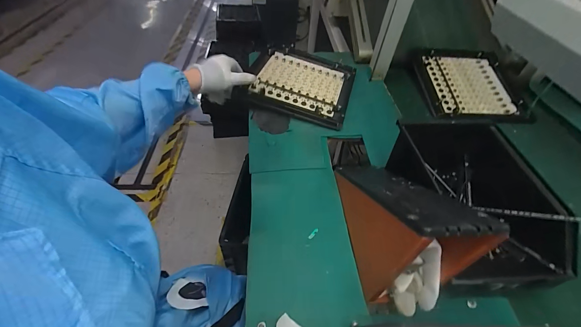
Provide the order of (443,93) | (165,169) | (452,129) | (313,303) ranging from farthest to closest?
(165,169) > (443,93) > (313,303) > (452,129)

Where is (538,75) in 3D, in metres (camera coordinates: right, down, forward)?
(0.660, -0.235, 0.710)

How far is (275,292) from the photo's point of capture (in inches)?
19.34

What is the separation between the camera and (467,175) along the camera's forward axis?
43.7 cm

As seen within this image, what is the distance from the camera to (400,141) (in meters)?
0.437

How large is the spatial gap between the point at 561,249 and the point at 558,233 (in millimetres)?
19

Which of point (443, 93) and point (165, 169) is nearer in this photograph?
point (443, 93)

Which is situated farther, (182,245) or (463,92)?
(182,245)

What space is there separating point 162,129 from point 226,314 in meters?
0.354

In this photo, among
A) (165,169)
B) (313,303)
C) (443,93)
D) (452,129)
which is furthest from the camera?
(165,169)

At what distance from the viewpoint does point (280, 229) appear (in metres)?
0.474

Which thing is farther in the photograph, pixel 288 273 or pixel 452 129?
pixel 288 273

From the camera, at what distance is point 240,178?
3.292ft

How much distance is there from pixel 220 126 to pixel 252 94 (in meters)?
0.971

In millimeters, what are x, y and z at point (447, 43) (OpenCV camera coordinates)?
(454, -349, 772)

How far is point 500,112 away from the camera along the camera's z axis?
2.168 feet

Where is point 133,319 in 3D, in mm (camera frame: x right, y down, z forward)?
(-139, 138, 236)

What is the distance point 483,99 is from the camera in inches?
26.86

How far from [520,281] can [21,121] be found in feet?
1.696

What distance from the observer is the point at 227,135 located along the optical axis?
158.1 centimetres

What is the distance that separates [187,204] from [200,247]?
0.265 metres

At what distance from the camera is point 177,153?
1.510 metres

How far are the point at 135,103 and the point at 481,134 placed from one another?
22.02 inches
